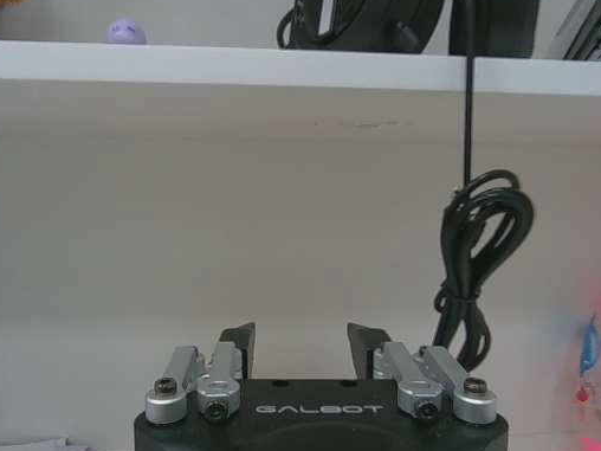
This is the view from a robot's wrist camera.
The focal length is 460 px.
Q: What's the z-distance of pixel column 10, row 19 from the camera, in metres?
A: Roughly 0.430 m.
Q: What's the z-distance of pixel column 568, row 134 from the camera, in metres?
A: Roughly 0.417 m.
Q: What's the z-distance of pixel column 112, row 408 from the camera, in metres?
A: Roughly 0.470 m.
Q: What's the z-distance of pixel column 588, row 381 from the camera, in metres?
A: Roughly 0.473 m.
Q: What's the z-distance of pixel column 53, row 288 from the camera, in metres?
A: Roughly 0.453 m.
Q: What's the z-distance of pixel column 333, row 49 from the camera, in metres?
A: Roughly 0.278 m.
